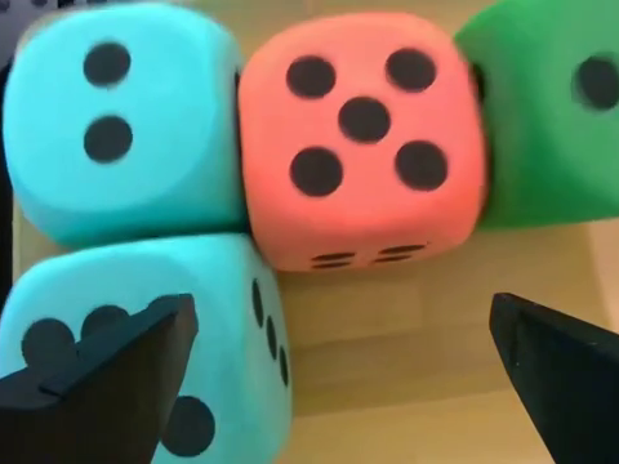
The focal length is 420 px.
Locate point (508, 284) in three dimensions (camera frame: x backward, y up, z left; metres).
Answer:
(-0.202, -0.025, -0.096)

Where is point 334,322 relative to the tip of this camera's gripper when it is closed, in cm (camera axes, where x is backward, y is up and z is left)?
(-9.2, -2.4, -0.3)

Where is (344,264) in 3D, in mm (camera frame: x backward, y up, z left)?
(-168, -13, -14)

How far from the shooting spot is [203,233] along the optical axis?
142 millimetres

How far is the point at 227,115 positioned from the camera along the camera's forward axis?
13.6 centimetres

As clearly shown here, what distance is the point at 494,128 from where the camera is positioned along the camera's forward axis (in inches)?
5.43

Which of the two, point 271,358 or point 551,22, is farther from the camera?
point 271,358

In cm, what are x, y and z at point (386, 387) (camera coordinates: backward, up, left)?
(-19.5, -7.3, -3.6)

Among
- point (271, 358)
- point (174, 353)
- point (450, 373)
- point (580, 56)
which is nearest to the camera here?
point (174, 353)

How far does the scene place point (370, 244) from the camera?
135 mm

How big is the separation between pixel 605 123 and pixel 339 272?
12.2cm

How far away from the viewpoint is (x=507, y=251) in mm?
205

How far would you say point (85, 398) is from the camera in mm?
63

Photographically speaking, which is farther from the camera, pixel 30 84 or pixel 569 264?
pixel 569 264

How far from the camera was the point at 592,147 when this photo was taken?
0.120m

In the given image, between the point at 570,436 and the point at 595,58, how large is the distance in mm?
106

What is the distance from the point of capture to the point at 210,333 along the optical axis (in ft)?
0.407

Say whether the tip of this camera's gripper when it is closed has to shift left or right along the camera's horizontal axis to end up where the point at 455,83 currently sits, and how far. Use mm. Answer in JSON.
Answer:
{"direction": "right", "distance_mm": 36}

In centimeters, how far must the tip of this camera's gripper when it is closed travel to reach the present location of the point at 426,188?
4.6

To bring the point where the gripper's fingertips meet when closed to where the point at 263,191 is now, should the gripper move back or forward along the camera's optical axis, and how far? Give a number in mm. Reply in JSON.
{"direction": "forward", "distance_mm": 21}

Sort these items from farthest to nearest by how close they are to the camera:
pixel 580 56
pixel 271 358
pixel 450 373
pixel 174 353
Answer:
pixel 450 373, pixel 271 358, pixel 580 56, pixel 174 353

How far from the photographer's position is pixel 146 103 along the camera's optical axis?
135 mm

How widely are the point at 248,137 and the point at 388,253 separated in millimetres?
63

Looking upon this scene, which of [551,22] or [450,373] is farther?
[450,373]

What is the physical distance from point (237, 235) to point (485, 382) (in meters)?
0.137

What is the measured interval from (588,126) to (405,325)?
11.5 centimetres

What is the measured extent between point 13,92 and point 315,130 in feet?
0.339
